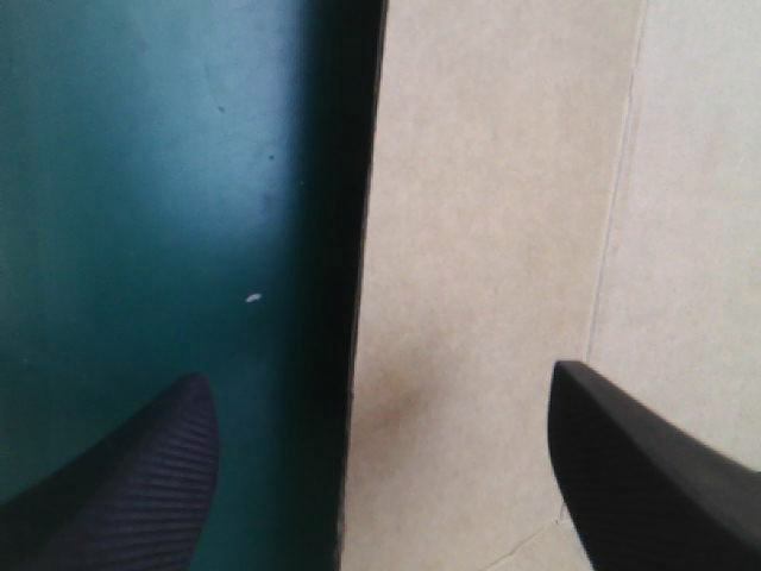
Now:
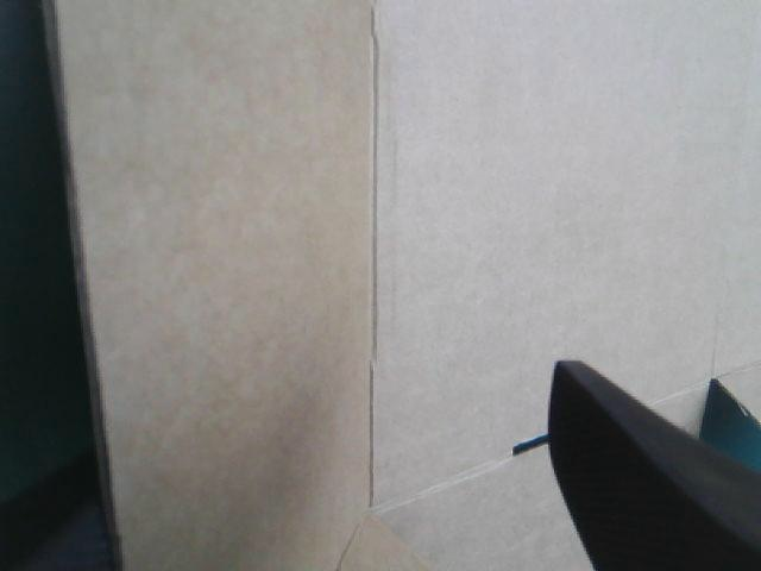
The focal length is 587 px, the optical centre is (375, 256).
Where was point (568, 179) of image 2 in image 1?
out of view
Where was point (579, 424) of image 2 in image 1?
on the gripper
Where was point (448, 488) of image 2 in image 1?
hidden
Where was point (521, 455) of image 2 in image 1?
hidden
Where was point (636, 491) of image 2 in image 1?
on the gripper
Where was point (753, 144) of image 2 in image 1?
out of view
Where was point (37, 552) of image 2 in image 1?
on the gripper
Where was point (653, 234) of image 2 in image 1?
out of view
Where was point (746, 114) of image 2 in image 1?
out of view
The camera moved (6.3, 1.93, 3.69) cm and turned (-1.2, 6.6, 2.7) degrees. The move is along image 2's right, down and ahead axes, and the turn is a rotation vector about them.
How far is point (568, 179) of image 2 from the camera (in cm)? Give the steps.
Match in image 1: out of view, so can't triangulate
Estimated depth ≈ 21.2 cm
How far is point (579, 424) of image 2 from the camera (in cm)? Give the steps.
Match in image 1: it moves with the camera, so can't triangulate
Estimated depth ≈ 10.3 cm
